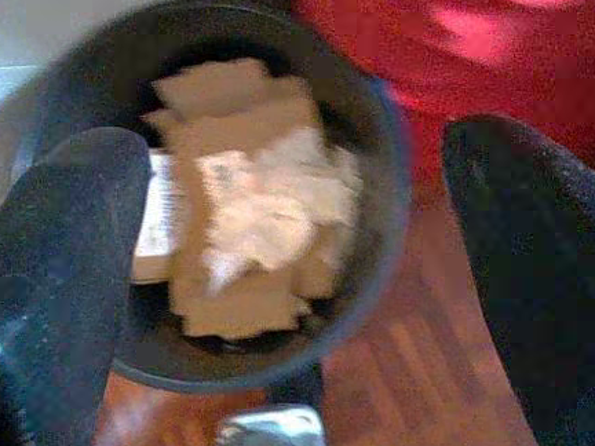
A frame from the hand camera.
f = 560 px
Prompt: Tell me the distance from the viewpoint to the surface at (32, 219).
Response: The camera is 6.5 cm from the surface at (32, 219).

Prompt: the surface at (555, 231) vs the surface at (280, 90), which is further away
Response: The surface at (280, 90), by depth.

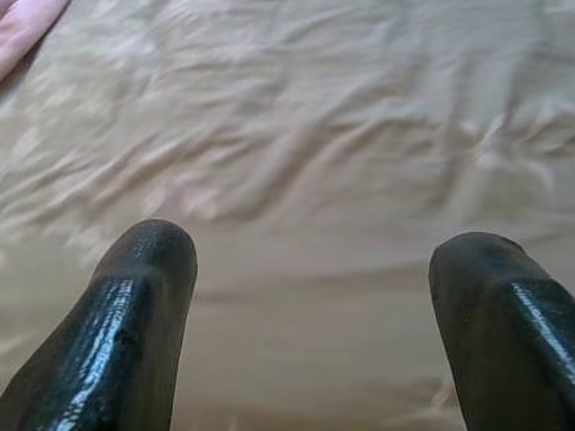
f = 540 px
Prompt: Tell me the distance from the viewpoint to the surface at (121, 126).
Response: The camera is 49.9 cm from the surface at (121, 126).

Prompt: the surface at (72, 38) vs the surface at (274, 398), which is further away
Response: The surface at (72, 38), by depth.

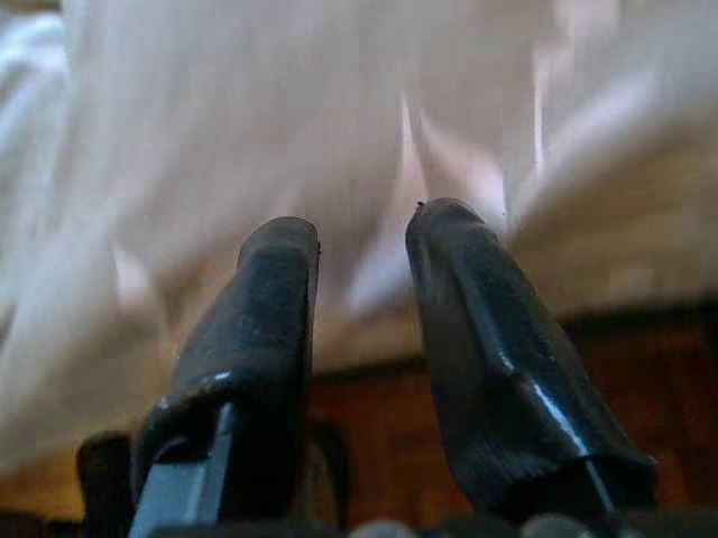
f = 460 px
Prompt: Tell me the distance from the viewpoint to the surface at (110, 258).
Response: The camera is 13.2 cm from the surface at (110, 258).

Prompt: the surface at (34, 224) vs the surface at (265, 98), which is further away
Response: The surface at (34, 224), by depth.

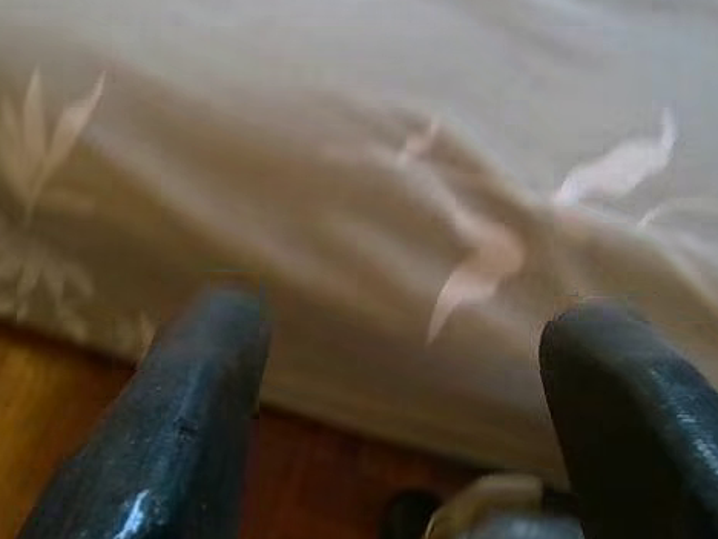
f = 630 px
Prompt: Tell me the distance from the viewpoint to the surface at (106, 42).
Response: The camera is 25.7 cm from the surface at (106, 42).

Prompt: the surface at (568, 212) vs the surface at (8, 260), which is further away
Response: The surface at (8, 260), by depth.

